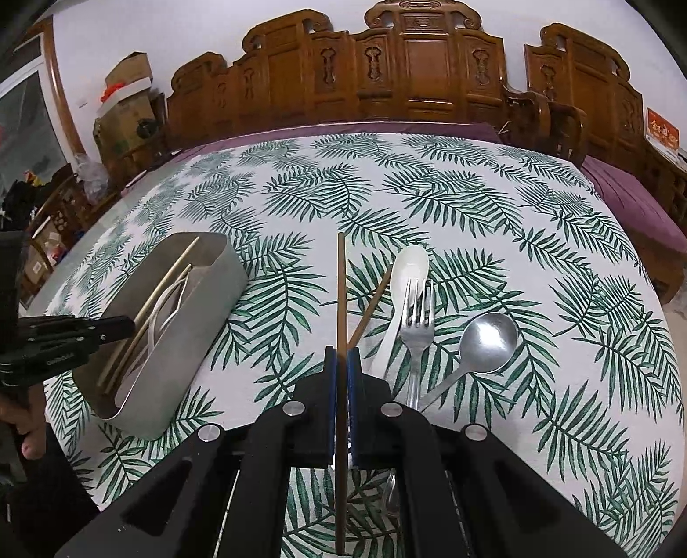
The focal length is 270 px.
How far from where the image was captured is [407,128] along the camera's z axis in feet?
3.084

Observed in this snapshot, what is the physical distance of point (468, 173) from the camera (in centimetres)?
38.8

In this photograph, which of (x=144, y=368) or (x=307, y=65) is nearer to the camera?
(x=144, y=368)

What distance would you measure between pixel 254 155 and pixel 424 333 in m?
0.602

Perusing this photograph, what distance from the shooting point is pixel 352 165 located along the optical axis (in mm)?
449

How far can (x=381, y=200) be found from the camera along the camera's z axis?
1.151ft

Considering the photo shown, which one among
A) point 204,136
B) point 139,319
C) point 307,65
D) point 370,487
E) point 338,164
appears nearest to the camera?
point 370,487

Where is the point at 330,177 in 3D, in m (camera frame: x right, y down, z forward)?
(-0.020, -0.165, 0.416)

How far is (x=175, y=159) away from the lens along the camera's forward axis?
1351 millimetres

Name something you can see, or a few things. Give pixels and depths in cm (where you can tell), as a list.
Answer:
- steel fork (417, 327): 20.8 cm
- steel ladle-spoon (488, 342): 16.4 cm
- dark chopstick (341, 292)
- white spoon (407, 283): 22.6 cm

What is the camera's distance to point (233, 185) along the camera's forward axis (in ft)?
1.590

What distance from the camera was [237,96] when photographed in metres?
1.232

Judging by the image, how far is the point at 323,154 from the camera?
1.691 ft

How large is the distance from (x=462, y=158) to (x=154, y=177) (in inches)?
37.90

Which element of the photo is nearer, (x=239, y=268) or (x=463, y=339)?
(x=463, y=339)

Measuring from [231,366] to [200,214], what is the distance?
1.064 ft

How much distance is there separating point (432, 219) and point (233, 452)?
30.6 cm

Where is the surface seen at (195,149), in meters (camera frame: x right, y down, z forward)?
(-0.953, -0.848, 1.416)
